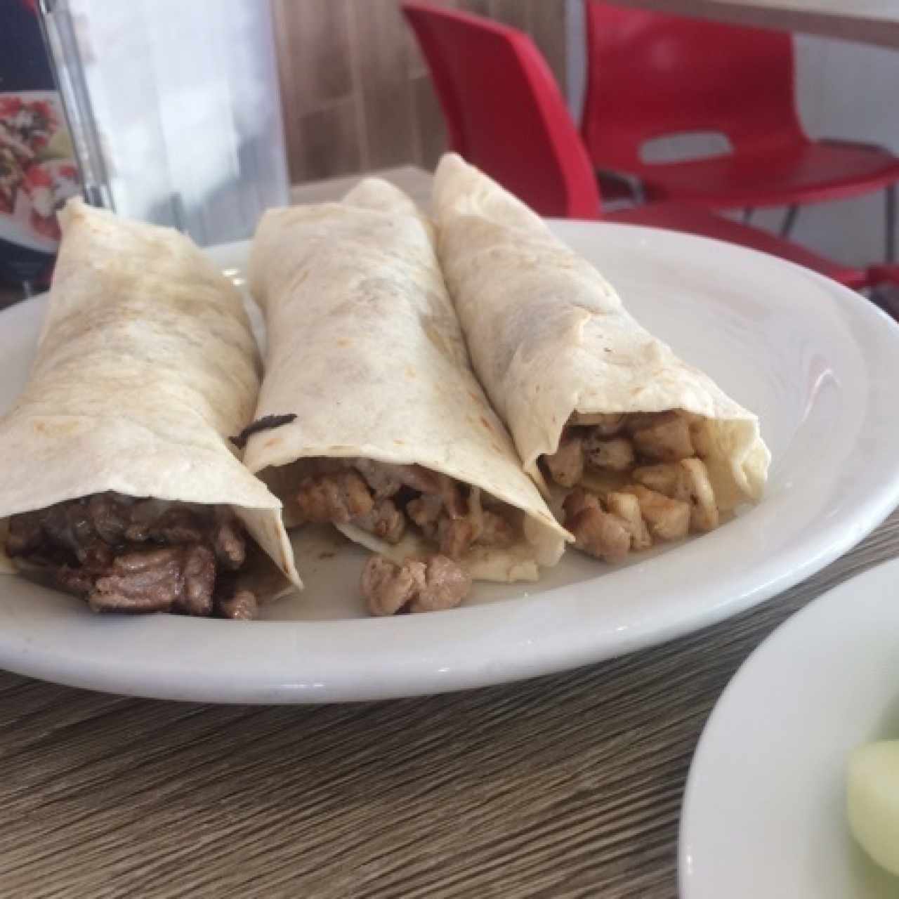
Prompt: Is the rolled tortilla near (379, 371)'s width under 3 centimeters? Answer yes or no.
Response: no

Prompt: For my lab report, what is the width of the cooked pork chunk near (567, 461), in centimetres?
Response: 1.5

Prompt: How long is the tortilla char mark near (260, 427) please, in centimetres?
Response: 1.9

